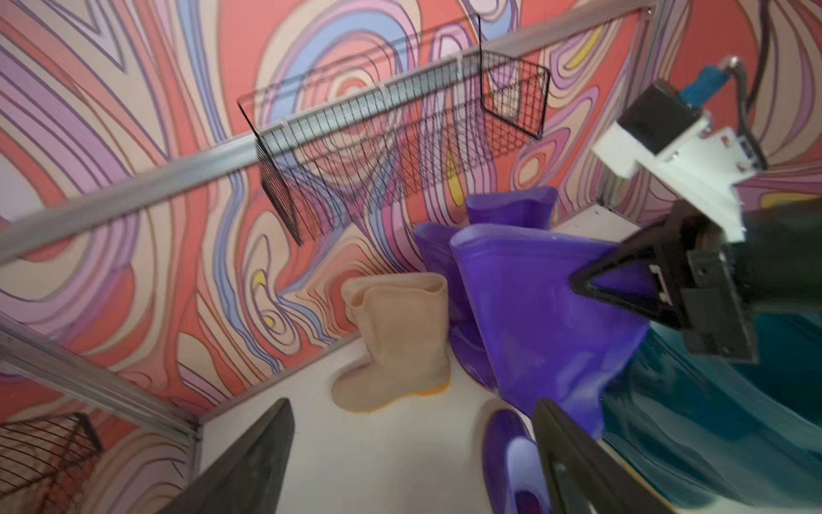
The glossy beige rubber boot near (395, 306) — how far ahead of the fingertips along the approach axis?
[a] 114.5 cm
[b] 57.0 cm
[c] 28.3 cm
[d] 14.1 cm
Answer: c
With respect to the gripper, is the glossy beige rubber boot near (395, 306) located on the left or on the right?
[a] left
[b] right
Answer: a
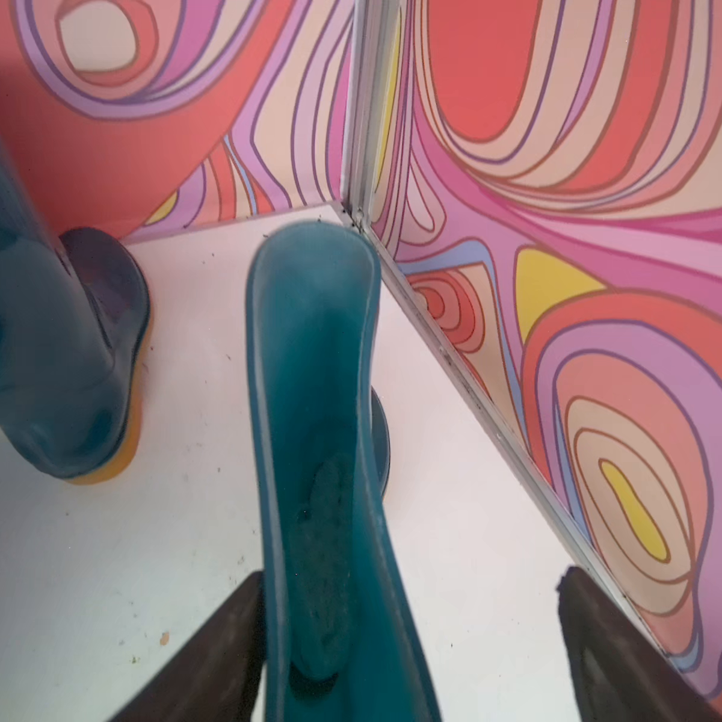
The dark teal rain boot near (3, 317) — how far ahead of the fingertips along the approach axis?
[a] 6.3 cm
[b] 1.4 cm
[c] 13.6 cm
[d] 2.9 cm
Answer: c
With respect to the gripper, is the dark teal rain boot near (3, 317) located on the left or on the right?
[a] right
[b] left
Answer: b
